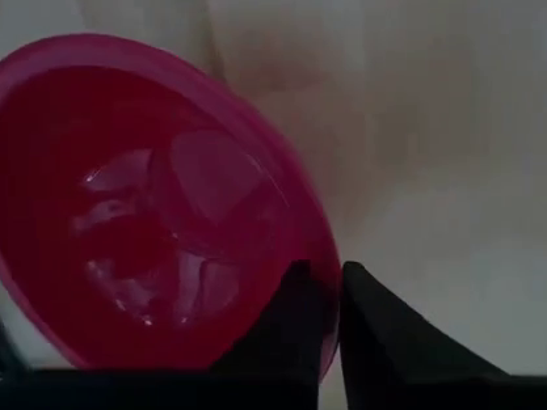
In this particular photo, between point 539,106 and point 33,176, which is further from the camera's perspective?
point 33,176

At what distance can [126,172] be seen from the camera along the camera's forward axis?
0.139 metres

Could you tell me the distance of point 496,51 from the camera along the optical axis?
0.104 meters

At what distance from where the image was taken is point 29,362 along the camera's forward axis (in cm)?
27.9

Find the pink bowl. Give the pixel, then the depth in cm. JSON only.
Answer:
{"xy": [143, 202], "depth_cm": 14.3}

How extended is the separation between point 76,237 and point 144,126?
4.9cm

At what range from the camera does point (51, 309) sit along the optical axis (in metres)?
0.144

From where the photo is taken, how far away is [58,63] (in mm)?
97

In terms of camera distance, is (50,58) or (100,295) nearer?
(50,58)

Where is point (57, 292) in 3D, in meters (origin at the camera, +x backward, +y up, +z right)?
(-0.146, -0.030, -0.073)

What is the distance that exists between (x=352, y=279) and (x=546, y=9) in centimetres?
7.7

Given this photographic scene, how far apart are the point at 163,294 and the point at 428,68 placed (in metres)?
0.111

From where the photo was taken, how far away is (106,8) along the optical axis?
14.0 centimetres

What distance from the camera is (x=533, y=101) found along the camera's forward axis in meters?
0.106

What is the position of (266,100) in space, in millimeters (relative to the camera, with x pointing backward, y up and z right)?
(-133, 33, -2)

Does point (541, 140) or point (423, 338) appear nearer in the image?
point (423, 338)

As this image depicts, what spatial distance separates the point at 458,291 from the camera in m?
0.138

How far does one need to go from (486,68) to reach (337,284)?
68 millimetres
